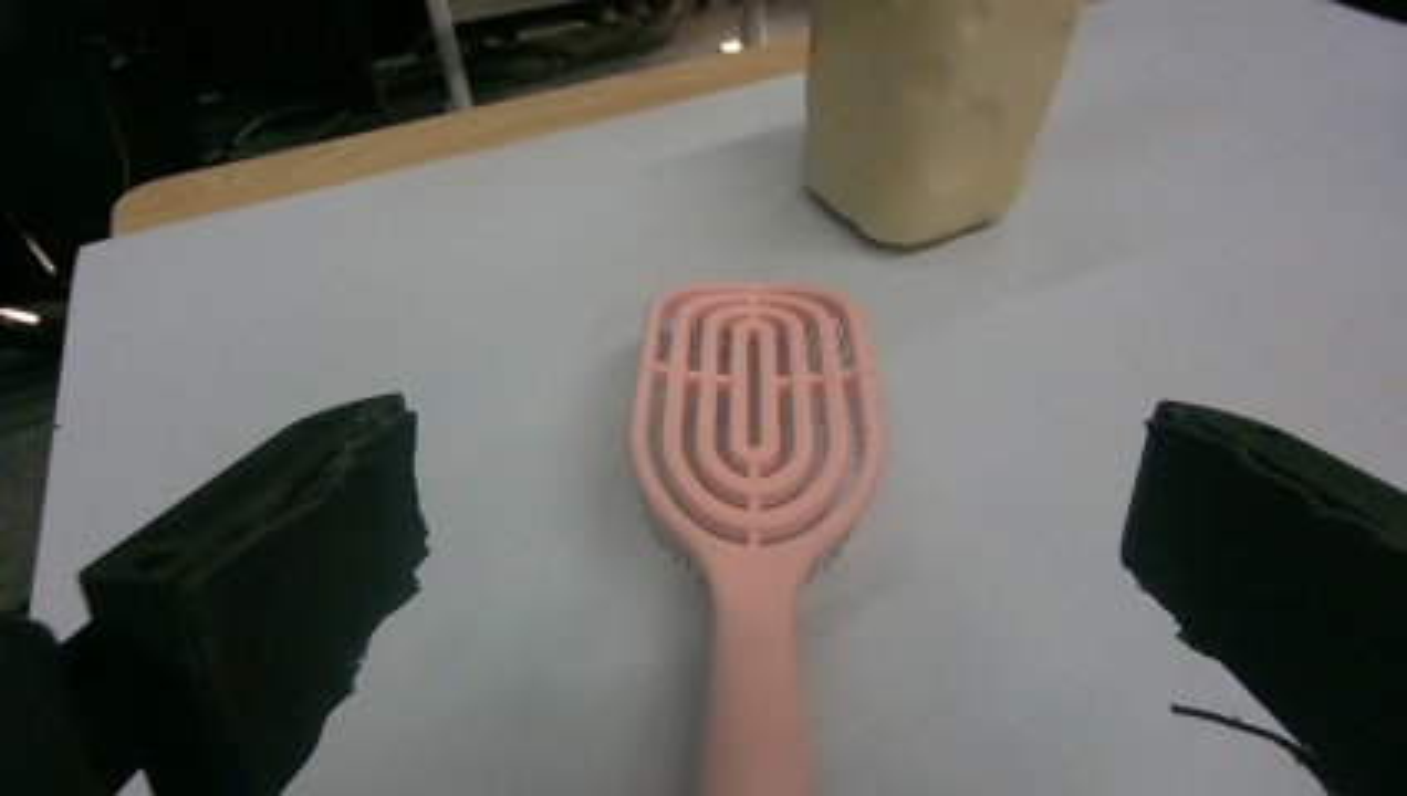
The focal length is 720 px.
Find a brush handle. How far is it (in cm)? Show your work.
Location: (754, 708)
Edge pixels: (708, 688), (801, 688)
Size in the image = 801 - 708 = 93 px
Real size ~ 2.2 cm
Distance from the camera = focal length * real size / size in the image = 720 * 2.2 / 93 = 17.0 cm
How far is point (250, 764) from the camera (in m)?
0.061
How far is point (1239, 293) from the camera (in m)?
0.302
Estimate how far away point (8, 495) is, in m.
0.909
